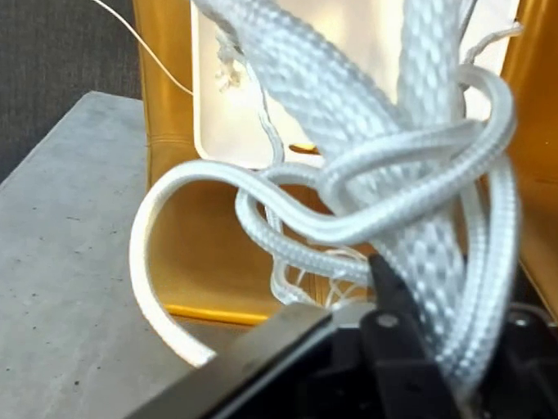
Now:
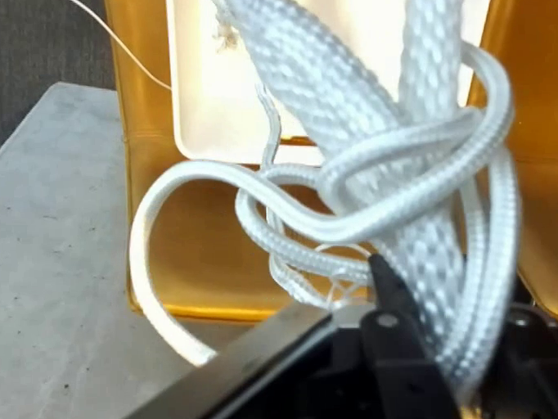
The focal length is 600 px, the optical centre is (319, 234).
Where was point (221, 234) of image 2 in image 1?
[238, 239]
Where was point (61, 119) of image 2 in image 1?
[92, 126]
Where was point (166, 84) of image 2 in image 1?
[189, 90]
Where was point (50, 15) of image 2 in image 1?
[88, 25]
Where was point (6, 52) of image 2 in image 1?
[45, 60]
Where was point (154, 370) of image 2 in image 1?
[164, 371]
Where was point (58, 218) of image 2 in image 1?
[82, 220]
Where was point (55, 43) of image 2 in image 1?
[91, 53]
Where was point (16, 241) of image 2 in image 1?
[39, 240]
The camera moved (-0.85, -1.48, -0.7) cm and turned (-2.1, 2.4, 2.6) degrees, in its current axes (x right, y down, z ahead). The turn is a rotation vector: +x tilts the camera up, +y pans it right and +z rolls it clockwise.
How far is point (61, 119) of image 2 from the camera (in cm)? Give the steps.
Match in image 1: (92, 126)
Lens distortion: small
Corrected for the turn = (92, 126) rotated by (2.1, -2.4, -2.6) degrees = (56, 112)
Parallax in y = 112 - 119 = -7 px, too small to triangulate
Depth by eye ~ 135.9 cm
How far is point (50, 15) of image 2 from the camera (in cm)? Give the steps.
Match in image 1: (88, 25)
Lens distortion: small
Corrected for the turn = (88, 25) rotated by (2.1, -2.4, -2.6) degrees = (45, 8)
Parallax in y = 8 - 15 = -7 px, too small to triangulate
Depth by eye ~ 150.1 cm
